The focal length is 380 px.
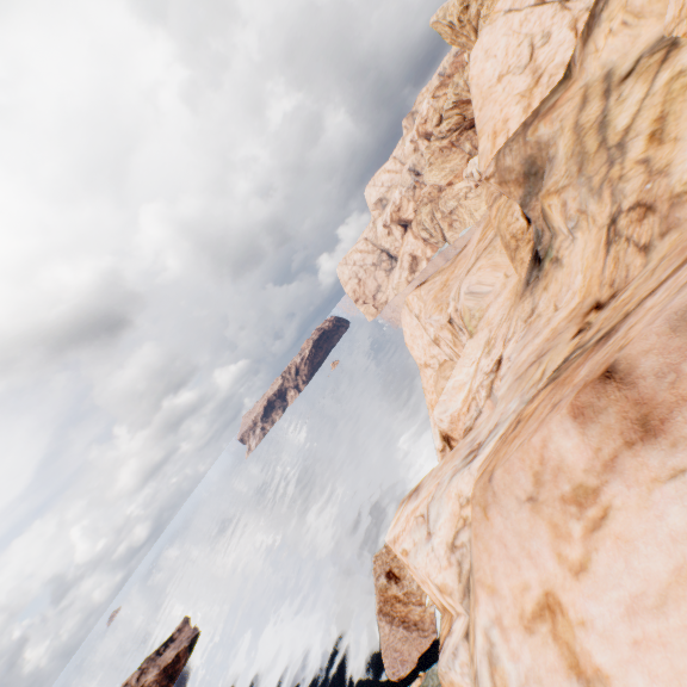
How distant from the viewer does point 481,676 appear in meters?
3.92

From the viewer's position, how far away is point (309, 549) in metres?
68.1

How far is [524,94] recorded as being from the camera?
67.3ft

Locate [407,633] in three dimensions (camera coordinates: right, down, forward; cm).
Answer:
(579, 2640, 3595)

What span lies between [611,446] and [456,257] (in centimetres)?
2927

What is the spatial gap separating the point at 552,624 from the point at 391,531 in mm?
9301

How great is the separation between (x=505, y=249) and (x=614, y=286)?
442 inches

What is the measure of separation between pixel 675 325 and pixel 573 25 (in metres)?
23.4

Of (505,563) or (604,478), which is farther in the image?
(505,563)

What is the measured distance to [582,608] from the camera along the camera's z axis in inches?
122

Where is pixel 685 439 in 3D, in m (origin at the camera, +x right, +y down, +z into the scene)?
(2.35, 0.65, 2.74)

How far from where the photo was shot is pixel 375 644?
39740 millimetres

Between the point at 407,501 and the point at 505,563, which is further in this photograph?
the point at 407,501

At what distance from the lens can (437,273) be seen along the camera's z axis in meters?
32.3

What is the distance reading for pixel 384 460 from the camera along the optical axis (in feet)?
216

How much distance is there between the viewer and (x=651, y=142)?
838 centimetres

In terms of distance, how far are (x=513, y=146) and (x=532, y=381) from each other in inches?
411

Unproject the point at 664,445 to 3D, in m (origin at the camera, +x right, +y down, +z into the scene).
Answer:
(2.32, 0.73, 2.87)

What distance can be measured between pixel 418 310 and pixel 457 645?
28.7 metres

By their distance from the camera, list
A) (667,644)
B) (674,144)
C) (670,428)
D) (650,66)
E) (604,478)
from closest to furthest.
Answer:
(667,644) < (670,428) < (604,478) < (674,144) < (650,66)

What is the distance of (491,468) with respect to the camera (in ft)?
16.1

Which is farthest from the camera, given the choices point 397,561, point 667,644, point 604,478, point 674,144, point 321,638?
point 321,638

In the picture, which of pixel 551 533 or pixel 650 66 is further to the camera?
pixel 650 66
